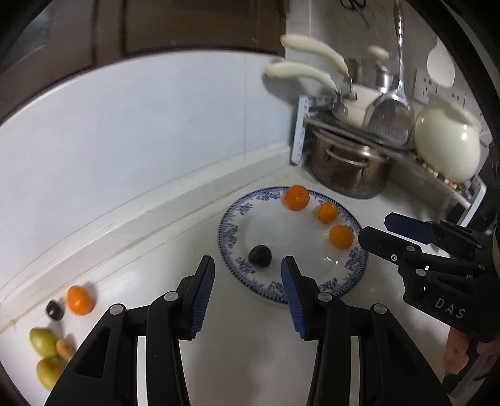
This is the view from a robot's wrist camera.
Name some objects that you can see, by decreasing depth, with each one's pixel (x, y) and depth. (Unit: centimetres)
- stainless steel pot: [348, 168], 30.2 cm
- blue and white plate: [262, 216], 29.2 cm
- orange fruit: [297, 197], 28.8 cm
- orange fruit: [327, 212], 27.3 cm
- cream-handled pan: [287, 69], 23.6 cm
- metal spatula: [391, 116], 22.2 cm
- stainless steel pot: [370, 74], 22.0 cm
- dark purple fruit: [260, 255], 21.7 cm

